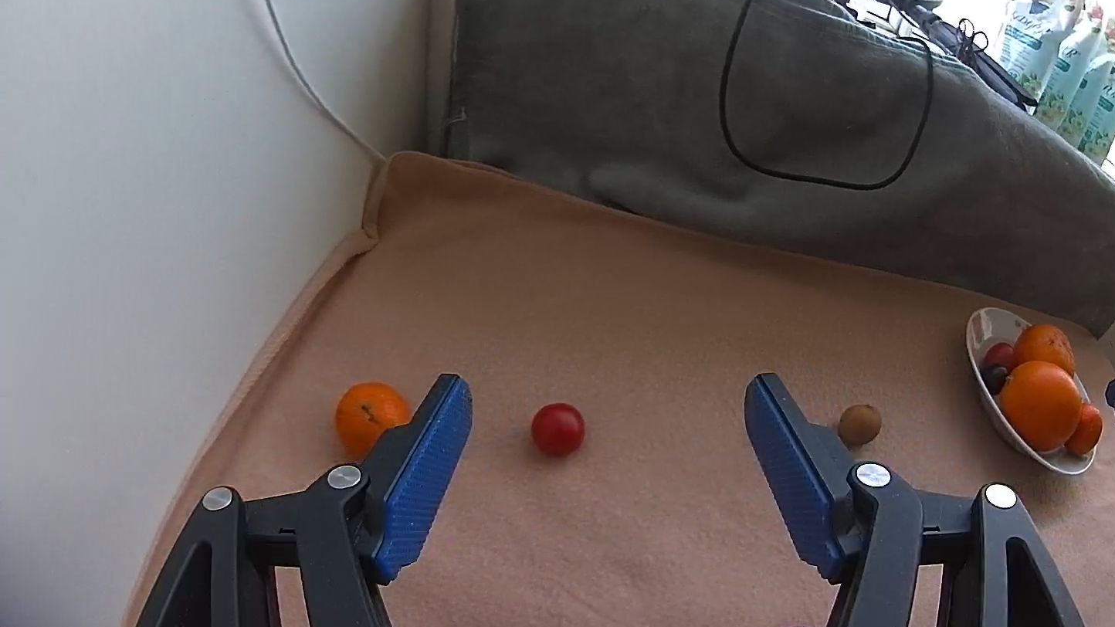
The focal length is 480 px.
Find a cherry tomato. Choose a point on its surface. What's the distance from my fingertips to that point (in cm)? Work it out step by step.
Where the fingertips would meet: pixel (609, 380), depth ~ 13.1 cm
Cherry tomato: pixel (558, 428), depth ~ 20.3 cm
Ahead = object depth - fingertip depth = 20.3 - 13.1 = 7.2 cm
Right of the fingertips ~ -2.3 cm
Down from the fingertips ~ 4.3 cm
Distance = sqrt(ahead**2 + right**2 + down**2) = sqrt(7.2**2 + (-2.3)**2 + 4.3**2) = 8.7 cm
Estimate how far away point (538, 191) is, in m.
0.333
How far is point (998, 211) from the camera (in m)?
0.298
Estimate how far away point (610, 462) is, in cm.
21.1
